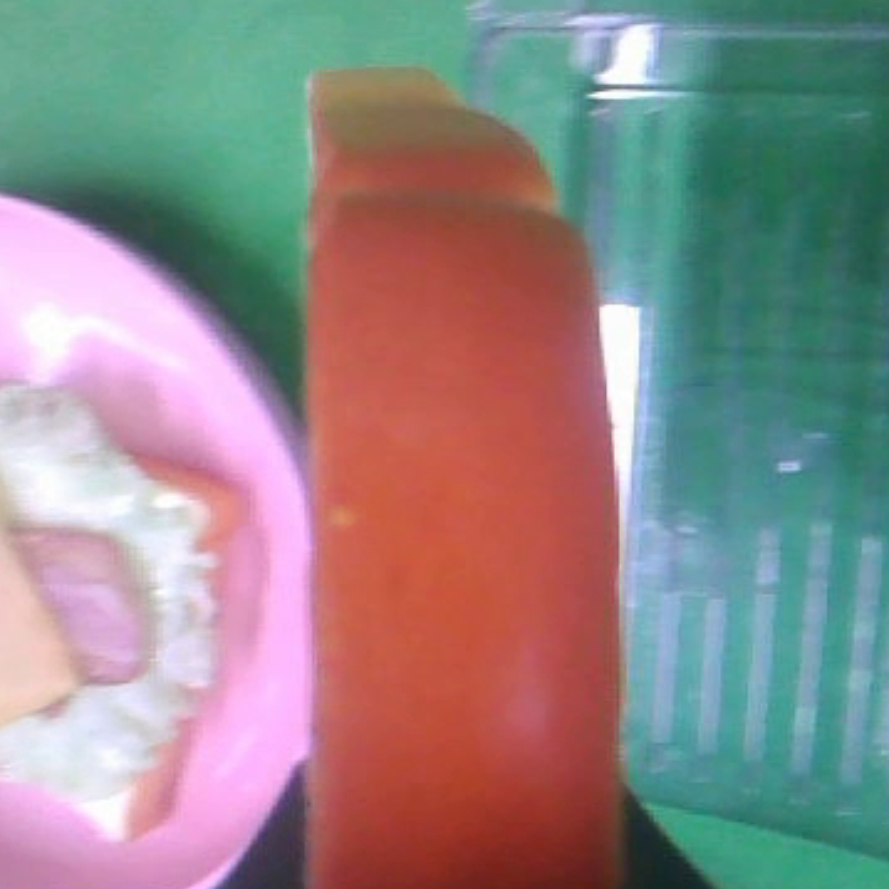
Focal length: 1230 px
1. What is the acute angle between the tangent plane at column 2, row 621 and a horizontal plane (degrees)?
6
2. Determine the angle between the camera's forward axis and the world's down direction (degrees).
23
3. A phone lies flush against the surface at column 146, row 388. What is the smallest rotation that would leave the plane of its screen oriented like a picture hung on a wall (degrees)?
89
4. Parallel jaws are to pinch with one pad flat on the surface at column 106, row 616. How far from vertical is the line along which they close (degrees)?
9
